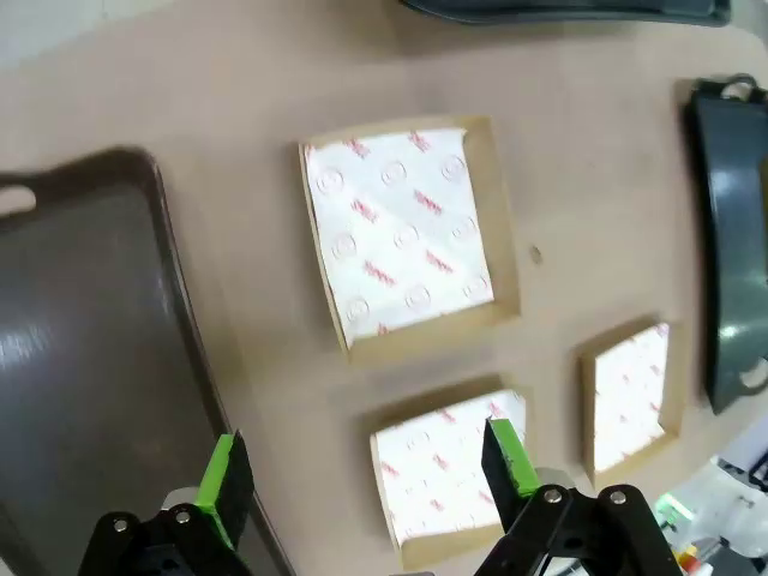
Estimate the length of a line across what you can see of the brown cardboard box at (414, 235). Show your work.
Physical size ≈ 15.9 cm
Opposite edges: (391, 122), (438, 347)
Size in pixels = sqrt((438 - 391)^2 + (347 - 122)^2) = 230 px
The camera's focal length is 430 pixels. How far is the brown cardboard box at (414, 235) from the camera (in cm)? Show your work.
Distance = focal length * physical size / size in pixels = 430 * 15.9 / 230 = 29.7 cm
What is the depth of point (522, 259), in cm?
33.2
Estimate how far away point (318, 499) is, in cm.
31.8
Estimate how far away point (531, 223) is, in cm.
32.9
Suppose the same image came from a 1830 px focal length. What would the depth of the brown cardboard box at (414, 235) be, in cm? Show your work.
Distance = focal length * physical size / size in pixels = 1830 * 15.9 / 230 = 126.5 cm
